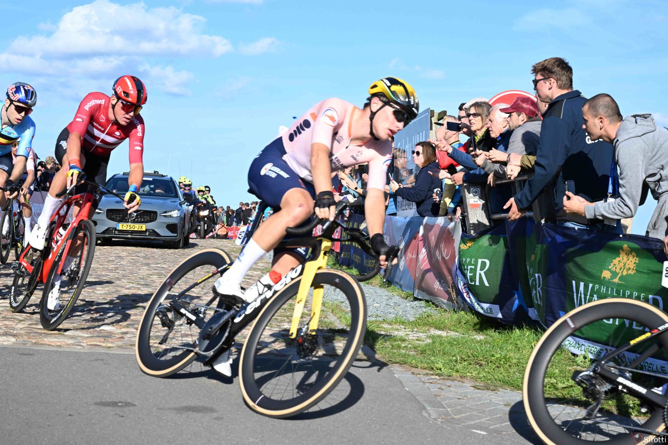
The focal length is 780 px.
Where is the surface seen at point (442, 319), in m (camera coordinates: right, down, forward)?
(1.19, 1.06, 8.60)

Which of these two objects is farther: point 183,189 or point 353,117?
point 183,189

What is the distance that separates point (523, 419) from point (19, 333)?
4.27 meters

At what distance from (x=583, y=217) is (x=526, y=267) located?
3.72 feet

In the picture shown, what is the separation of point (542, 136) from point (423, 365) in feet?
6.96

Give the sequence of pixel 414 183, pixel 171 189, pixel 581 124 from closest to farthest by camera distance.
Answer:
pixel 581 124
pixel 414 183
pixel 171 189

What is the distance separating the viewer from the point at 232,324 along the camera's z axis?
4949 millimetres

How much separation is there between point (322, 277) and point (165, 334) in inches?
57.6

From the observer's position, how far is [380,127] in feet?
15.7

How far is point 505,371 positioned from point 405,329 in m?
2.19

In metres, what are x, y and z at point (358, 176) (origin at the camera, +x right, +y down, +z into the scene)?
(0.52, -0.97, 16.48)

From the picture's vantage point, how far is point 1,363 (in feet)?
17.6

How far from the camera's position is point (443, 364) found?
20.1 ft

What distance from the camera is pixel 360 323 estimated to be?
4.19 m

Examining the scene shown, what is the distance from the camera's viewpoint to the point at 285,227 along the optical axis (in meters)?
4.72

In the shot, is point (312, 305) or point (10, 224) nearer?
point (312, 305)

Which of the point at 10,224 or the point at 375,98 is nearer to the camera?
the point at 375,98

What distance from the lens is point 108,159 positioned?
298 inches

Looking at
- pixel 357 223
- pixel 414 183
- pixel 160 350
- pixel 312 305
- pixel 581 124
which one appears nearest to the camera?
pixel 312 305

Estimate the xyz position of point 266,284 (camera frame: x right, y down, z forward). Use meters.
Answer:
(-0.43, 0.39, 4.96)

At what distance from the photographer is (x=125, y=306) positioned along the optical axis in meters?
8.58

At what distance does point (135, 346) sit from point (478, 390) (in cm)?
241

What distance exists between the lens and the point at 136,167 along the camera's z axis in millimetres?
7074
